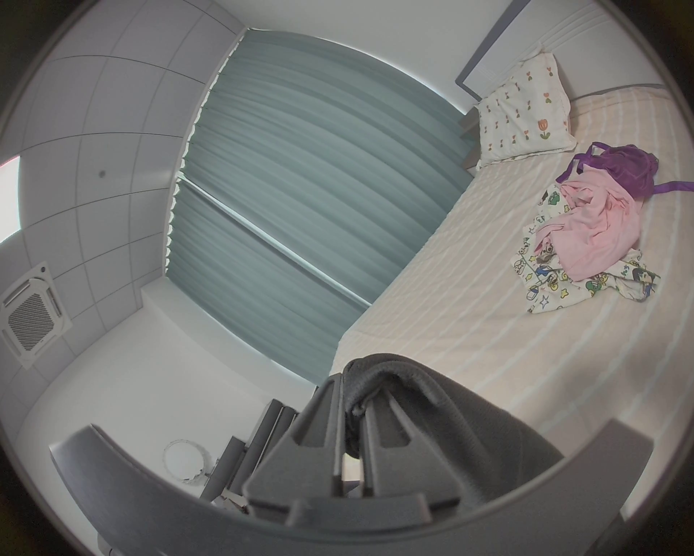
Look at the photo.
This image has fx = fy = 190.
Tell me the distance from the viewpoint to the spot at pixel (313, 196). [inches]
About 57.3 inches.
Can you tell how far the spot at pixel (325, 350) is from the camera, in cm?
I'd estimate 214.0 centimeters.
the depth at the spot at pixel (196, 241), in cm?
I'd say 184.0 centimeters.
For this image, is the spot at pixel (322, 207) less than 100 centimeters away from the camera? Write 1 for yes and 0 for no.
0
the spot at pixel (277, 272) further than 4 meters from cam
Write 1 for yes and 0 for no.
0
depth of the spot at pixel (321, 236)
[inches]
62.6 inches.
